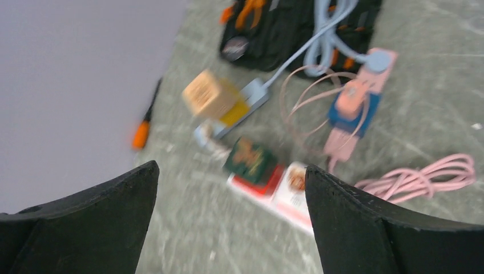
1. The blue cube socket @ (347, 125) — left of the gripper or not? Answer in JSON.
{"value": false}
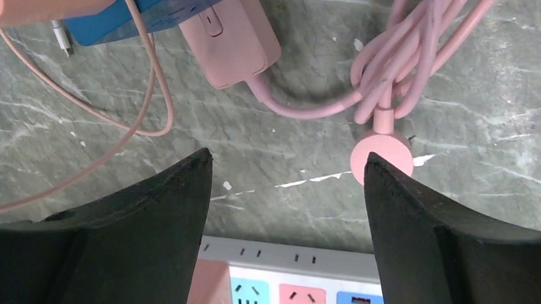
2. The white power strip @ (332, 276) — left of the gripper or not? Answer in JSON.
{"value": false}
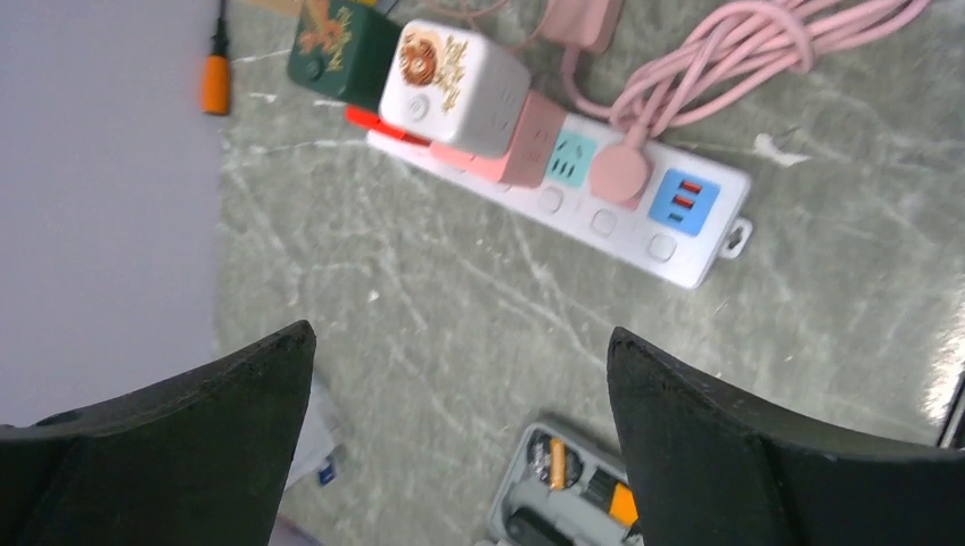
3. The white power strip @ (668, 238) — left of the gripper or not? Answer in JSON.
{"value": false}
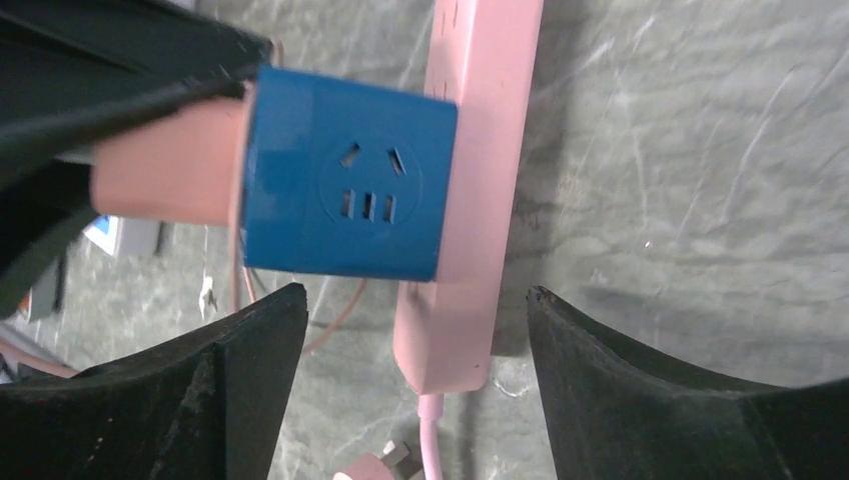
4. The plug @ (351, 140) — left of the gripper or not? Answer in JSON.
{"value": true}
